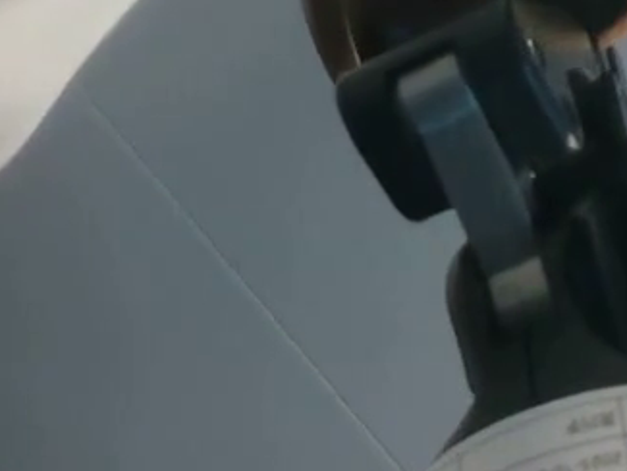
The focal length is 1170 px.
Report the depth value at pixel (97, 138). Answer in meters. Return JSON. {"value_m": 1.40}
Quick one: depth of pixel (215, 176) (meters)? Return JSON. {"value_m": 1.36}
camera to pixel (249, 452) distance pls
Answer in meters. Return JSON. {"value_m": 1.39}
Pixel (70, 311) closer than 2.6 metres to the lens? Return JSON. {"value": true}
Where along the depth axis is pixel (16, 269), counting from the camera (meters)? Return JSON. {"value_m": 1.45}
I want to know how far pixel (217, 350) is from the camera. Answer in meters. Return JSON. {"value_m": 1.39}
How far is pixel (249, 452) away from pixel (16, 269) (meters)? Return JSON. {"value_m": 0.36}
If I'm looking through this camera, how far away is pixel (400, 408) (meters)? Return JSON. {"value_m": 1.32}
